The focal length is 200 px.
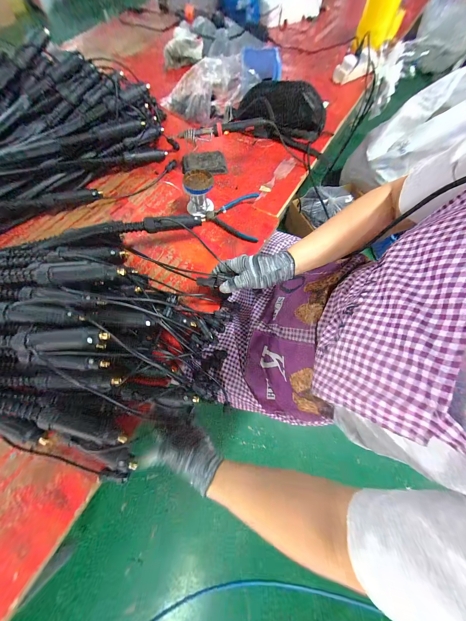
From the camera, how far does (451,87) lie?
3.455 feet

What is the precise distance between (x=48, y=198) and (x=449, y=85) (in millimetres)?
1898

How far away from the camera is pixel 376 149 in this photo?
3.999ft

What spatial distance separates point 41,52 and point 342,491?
1094mm

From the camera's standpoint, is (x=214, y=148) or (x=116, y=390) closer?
(x=116, y=390)

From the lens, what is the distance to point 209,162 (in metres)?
0.546

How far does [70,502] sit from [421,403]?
456 mm

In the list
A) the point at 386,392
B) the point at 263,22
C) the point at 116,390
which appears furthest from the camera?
the point at 263,22

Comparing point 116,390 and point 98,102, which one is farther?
point 98,102

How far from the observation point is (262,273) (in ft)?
1.066

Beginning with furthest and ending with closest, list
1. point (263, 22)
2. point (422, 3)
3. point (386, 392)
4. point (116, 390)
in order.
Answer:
point (422, 3) → point (263, 22) → point (116, 390) → point (386, 392)

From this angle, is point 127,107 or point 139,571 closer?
point 127,107

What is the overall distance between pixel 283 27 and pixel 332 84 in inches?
18.07

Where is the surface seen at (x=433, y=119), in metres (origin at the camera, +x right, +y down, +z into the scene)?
(1.015, -0.967, 1.022)

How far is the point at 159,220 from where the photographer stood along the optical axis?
0.394 meters

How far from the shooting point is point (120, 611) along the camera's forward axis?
789mm

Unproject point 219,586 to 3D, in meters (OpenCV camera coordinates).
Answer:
(-0.055, 1.106, 0.807)

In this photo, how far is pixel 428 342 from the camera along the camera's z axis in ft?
0.532

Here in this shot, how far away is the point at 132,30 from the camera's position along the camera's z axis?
0.831 meters

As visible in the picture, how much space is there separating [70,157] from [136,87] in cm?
22.9

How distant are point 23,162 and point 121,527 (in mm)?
1369

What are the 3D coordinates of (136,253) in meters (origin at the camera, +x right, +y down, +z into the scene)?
(-0.190, -0.112, 0.397)

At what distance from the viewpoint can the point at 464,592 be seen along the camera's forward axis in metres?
0.128
